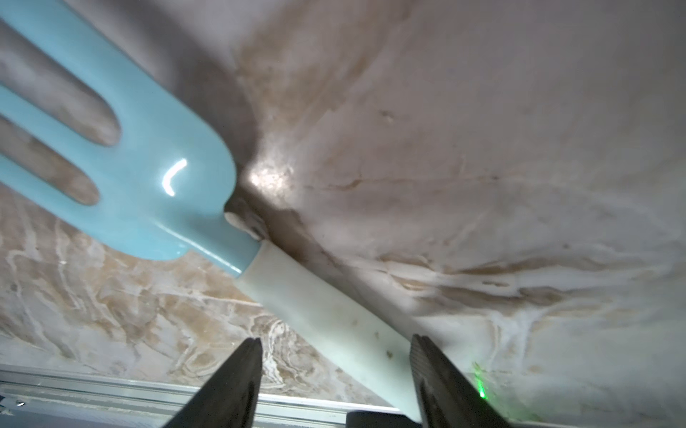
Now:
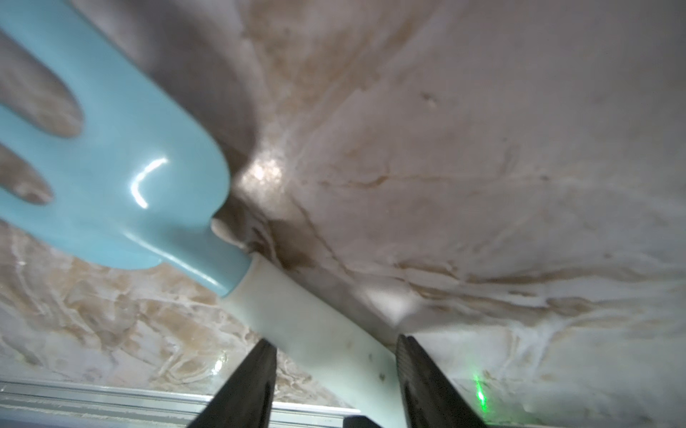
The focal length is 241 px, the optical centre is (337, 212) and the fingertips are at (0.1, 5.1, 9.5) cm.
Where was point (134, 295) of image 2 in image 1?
[154, 290]
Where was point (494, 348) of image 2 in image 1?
[479, 339]
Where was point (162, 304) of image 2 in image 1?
[178, 298]
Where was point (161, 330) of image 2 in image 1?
[178, 323]
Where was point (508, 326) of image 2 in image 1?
[488, 316]
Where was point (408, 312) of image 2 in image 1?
[394, 303]
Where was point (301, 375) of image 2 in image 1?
[303, 368]
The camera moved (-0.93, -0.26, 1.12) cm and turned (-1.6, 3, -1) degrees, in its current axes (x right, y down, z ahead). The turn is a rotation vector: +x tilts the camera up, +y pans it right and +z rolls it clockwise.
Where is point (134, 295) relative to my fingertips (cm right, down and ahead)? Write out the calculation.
Same point in image 1: (154, 290)
Lens distortion: small
With the camera's turn undone = (154, 290) rotated by (1.6, -3, 1) degrees = (134, 282)
Disparity in y = 282 - 295 = -13 px
Pixels from centre = 282 - 212 = 70 px
Depth = (focal length × move down - pixels from centre × move ahead) / disparity = (241 × (-0.26) - 70 × 1.12) / (-13) = (-62.66 - 78.4) / (-13) = -141.06 / (-13) = 10.9 cm
Right of the camera ≈ -9.3 cm
Down from the camera ≈ 3.5 cm
Offset = (right, down, depth) - fingertips = (-9.3, 3.5, 10.9) - (0.1, 5.1, 9.5) = (-9.4, -1.6, 1.4) cm
If I closed now, would that point be between the fingertips? no
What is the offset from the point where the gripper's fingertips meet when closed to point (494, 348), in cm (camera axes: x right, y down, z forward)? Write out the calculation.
Same point in image 1: (479, 339)
Lens distortion: small
With the camera's turn undone = (479, 339) rotated by (1.6, -3, 1) degrees = (459, 329)
Disparity in x = 459 - 494 = -35 px
Pixels from centre = 459 - 337 = 122 px
Depth = (focal length × move right - pixels from centre × move ahead) / disparity = (241 × (-0.93) - 122 × 1.12) / (-35) = (-224.13 - 136.64) / (-35) = -360.77 / (-35) = 10.3 cm
Right of the camera ≈ 6.7 cm
Down from the camera ≈ 5.4 cm
Offset = (right, down, depth) - fingertips = (6.7, 5.4, 10.3) - (0.1, 5.1, 9.5) = (6.6, 0.3, 0.8) cm
If I closed now, would that point be between the fingertips? no
